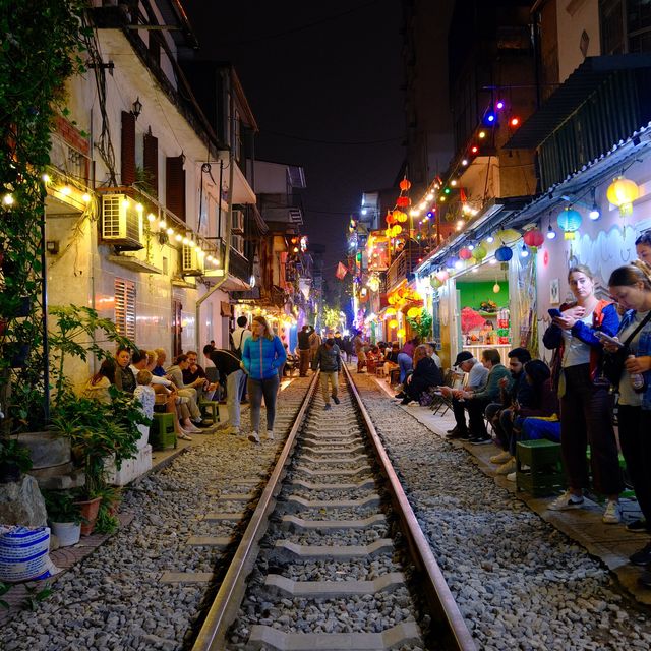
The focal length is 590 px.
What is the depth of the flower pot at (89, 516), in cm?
544.1
